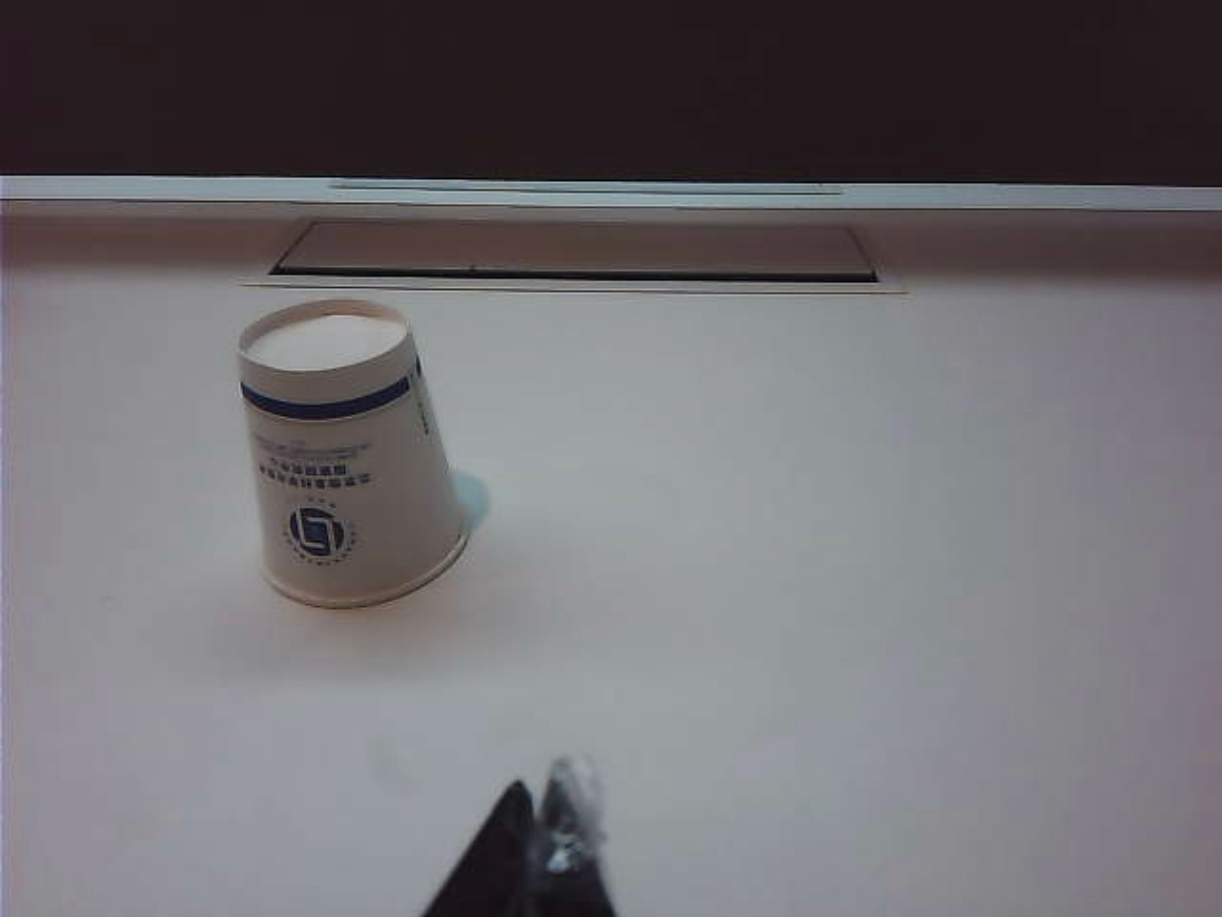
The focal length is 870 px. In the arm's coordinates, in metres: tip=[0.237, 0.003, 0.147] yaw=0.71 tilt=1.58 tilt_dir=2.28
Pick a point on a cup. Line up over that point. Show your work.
Cup: pixel (348, 457)
Spot straight below the gripper: below the picture
Offset right in the picture ≈ -0.083 m
Offset up in the picture ≈ 0.172 m
Picture right, in the arm's axes = (cos(yaw), sin(yaw)) = (cos(0.71), sin(0.71)) = (0.758, 0.652)
Picture up, in the arm's axes = (-sin(yaw), cos(yaw)) = (-0.652, 0.758)
Move = offset right · picture right + offset up · picture up = -0.083 · (0.758, 0.652) + 0.172 · (-0.652, 0.758) = (-0.175, 0.076) m
Target = tip + move = (0.237, 0.003) + (-0.175, 0.076) = (0.062, 0.079) m
Distance to move = √((-0.175)² + 0.076²) = 0.191 m
Lined up before moving (within 0.02 m)? 0.191 ≥ 0.02, so no
